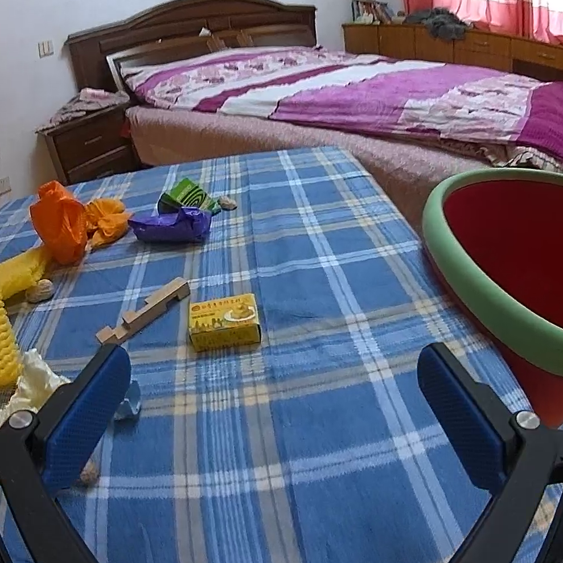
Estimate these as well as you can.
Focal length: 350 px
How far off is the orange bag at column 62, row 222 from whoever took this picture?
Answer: 26.5 cm or so.
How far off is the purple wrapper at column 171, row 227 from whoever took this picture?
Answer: 29.4 cm or so.
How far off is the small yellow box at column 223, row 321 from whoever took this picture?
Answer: 19.8 cm or so.
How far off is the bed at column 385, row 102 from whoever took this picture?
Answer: 79.6 cm or so.
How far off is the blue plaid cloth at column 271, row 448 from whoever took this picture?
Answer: 14.5 cm or so.
